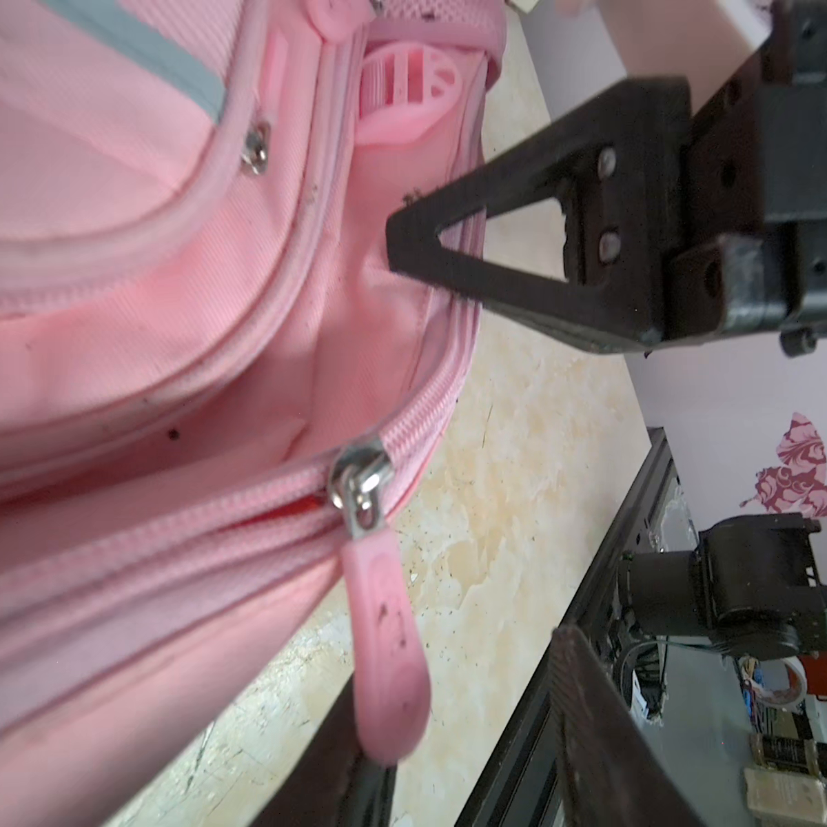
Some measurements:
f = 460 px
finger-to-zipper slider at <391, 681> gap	2.9 centimeters
